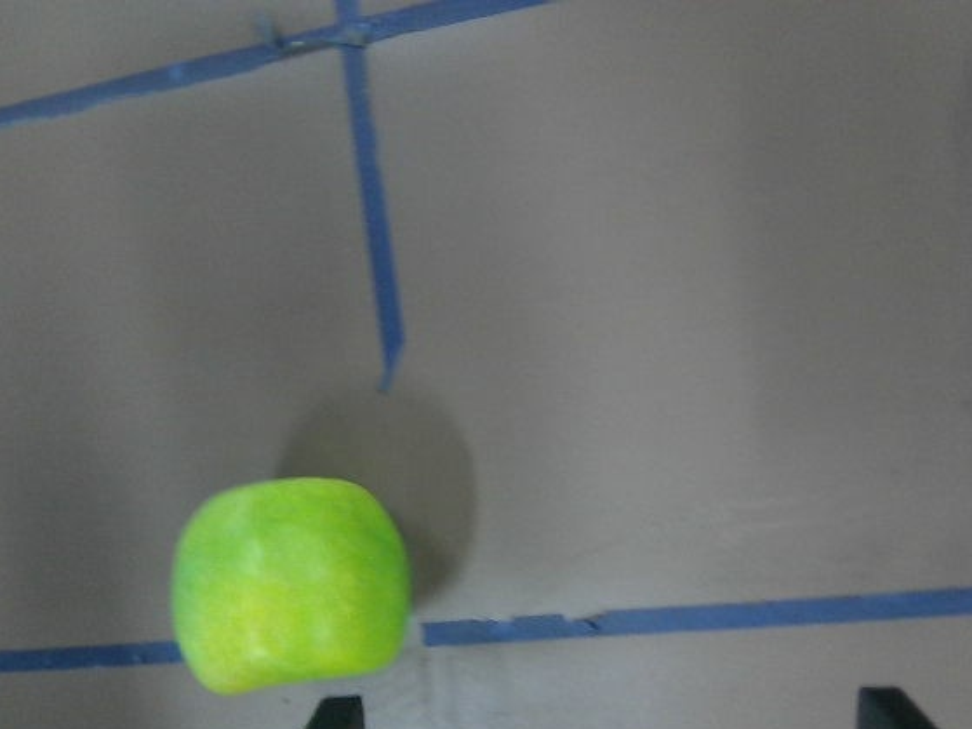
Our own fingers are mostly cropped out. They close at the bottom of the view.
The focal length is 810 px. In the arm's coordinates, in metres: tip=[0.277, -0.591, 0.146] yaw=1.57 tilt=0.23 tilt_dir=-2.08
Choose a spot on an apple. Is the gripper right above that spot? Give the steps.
Apple: pixel (289, 575)
Spot straight below the gripper: (658, 567)
Error right in the image ≈ -0.115 m
Error up in the image ≈ 0.008 m
Image right, in the arm's axes = (cos(yaw), sin(yaw)) = (cos(1.57), sin(1.57)) = (0.001, 1.000)
Image up, in the arm's axes = (-sin(yaw), cos(yaw)) = (-1.000, 0.001)
Move = error right · image right + error up · image up = -0.115 · (0.001, 1.000) + 0.008 · (-1.000, 0.001) = (-0.008, -0.115) m
Target = tip + move = (0.277, -0.591) + (-0.008, -0.115) = (0.269, -0.706) m
Distance to move = √((-0.008)² + (-0.115)²) = 0.115 m
Lined up (within 0.02 m)? 0.115 ≥ 0.02, so no
